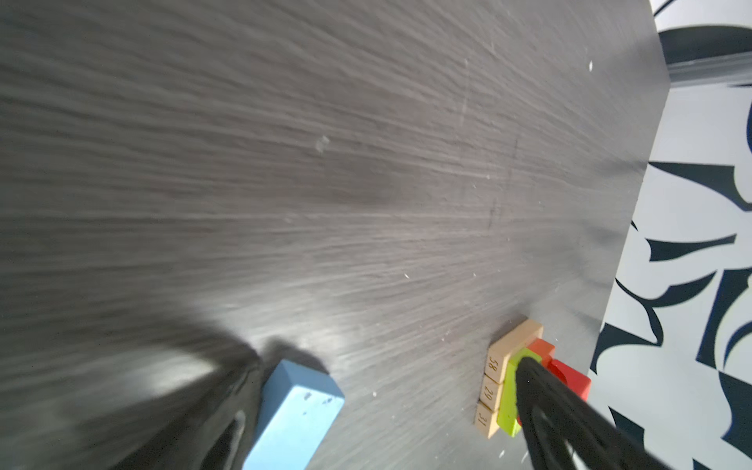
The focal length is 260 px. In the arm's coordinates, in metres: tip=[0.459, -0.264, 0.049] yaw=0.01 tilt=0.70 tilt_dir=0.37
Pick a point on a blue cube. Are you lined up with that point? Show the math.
Blue cube: pixel (301, 395)
Spot straight below the gripper: (339, 332)
Error right in the image ≈ -0.023 m
Error up in the image ≈ -0.008 m
Image right, in the arm's axes = (cos(yaw), sin(yaw)) = (cos(0.01), sin(0.01)) = (1.000, 0.010)
Image up, in the arm's axes = (-sin(yaw), cos(yaw)) = (-0.010, 1.000)
Move = error right · image right + error up · image up = -0.023 · (1.000, 0.010) + (-0.008) · (-0.010, 1.000) = (-0.023, -0.008) m
Target = tip + move = (0.459, -0.264) + (-0.023, -0.008) = (0.436, -0.272) m
Length of the move = √((-0.023)² + (-0.008)²) = 0.024 m
Lined up (within 0.02 m)? 0.024 ≥ 0.02, so no
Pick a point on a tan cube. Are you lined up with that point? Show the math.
Tan cube: pixel (521, 337)
Spot straight below the gripper: (339, 332)
Error right in the image ≈ 0.173 m
Error up in the image ≈ -0.075 m
Image right, in the arm's axes = (cos(yaw), sin(yaw)) = (cos(0.01), sin(0.01)) = (1.000, 0.010)
Image up, in the arm's axes = (-sin(yaw), cos(yaw)) = (-0.010, 1.000)
Move = error right · image right + error up · image up = 0.173 · (1.000, 0.010) + (-0.075) · (-0.010, 1.000) = (0.174, -0.073) m
Target = tip + move = (0.459, -0.264) + (0.174, -0.073) = (0.633, -0.337) m
Length of the move = √(0.174² + (-0.073)²) = 0.189 m
Lined up (within 0.02 m)? 0.189 ≥ 0.02, so no
